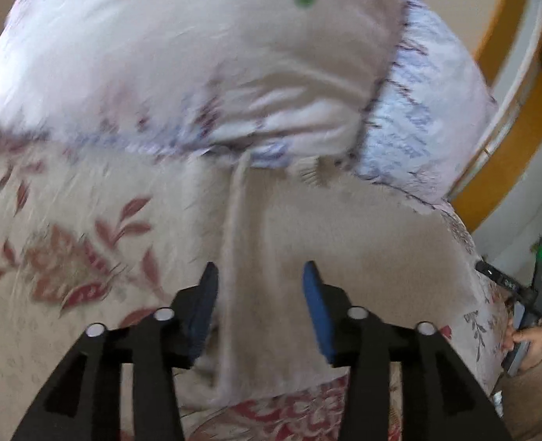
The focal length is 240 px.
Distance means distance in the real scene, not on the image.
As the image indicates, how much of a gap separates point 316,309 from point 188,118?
0.199m

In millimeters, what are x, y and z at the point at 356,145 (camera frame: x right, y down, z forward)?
(144, -123, 370)

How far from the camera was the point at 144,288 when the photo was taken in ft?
0.472

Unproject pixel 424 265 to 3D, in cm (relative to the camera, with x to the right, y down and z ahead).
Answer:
(23.1, 6.9, 30.5)

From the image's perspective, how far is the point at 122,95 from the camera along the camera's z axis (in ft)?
0.533

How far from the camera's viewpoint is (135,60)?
145 millimetres

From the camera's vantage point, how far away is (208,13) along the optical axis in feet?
0.456

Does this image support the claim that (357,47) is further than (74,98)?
Yes

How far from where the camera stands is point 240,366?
5.03 inches

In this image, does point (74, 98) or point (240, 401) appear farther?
point (74, 98)

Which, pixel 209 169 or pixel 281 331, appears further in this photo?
pixel 209 169

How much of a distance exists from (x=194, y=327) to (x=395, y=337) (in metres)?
0.070

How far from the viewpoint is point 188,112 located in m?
0.200

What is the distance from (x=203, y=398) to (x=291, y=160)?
259 millimetres

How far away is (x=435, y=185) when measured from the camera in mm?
456

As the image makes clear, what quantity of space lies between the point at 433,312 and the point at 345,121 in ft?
0.911

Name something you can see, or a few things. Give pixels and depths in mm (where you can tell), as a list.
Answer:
- floral bedsheet [47, 251]
- beige knitted garment [333, 235]: 258 mm

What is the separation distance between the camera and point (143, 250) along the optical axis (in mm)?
163
